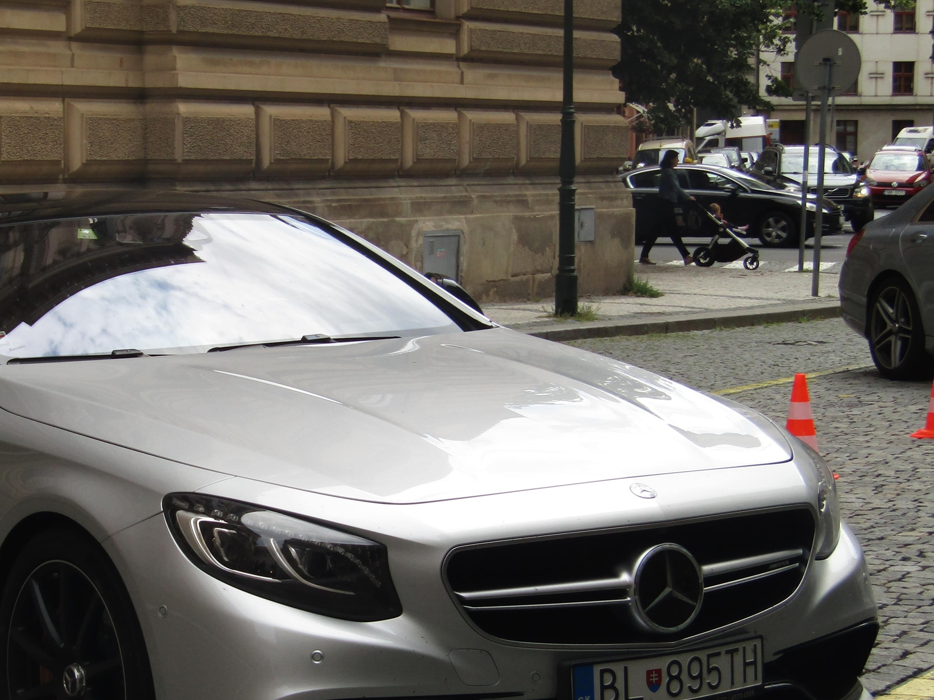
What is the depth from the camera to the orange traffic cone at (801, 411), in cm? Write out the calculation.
Edge pixels: (799, 373), (813, 450)
Physical size parallel to the image plane ≈ 37.8 cm
Apparent size = √((813 − 799)² + (450 − 373)²) = 78 px
Focal length ≈ 1920 px
Depth = focal length × physical size ÷ apparent size = 1920 × 37.8 ÷ 78 = 930.5 cm
